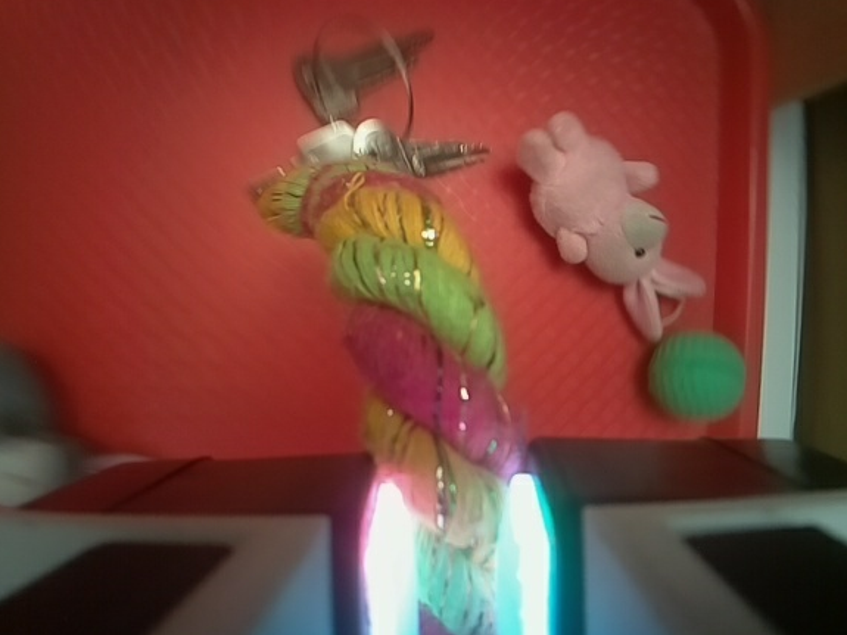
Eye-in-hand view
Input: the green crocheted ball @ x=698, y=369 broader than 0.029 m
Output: yes
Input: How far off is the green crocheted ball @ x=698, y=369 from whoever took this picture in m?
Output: 0.200 m
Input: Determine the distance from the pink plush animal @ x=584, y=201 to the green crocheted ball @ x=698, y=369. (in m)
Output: 0.085 m
